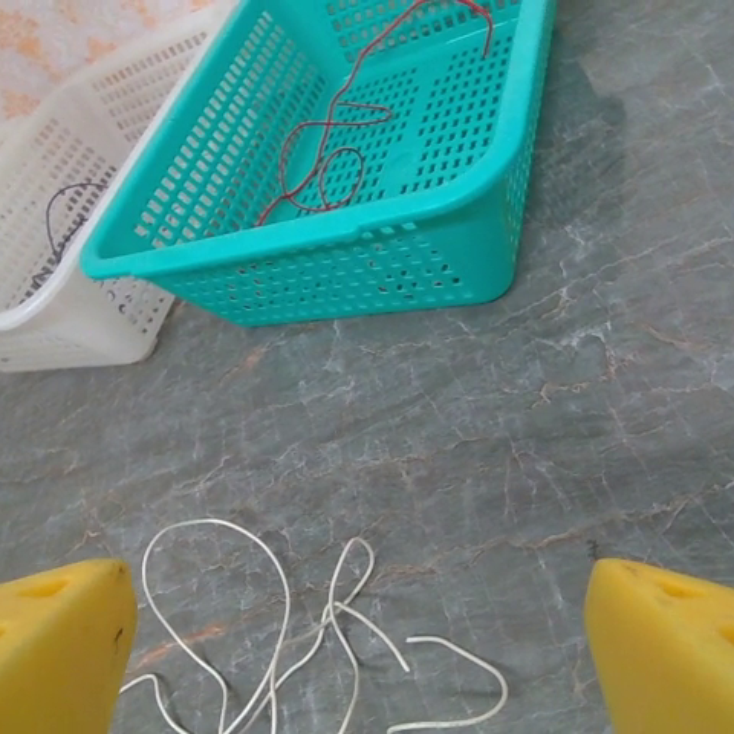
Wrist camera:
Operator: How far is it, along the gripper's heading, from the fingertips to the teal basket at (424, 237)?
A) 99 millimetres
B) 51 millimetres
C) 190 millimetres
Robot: C)
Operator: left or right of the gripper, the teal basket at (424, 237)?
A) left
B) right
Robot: B)
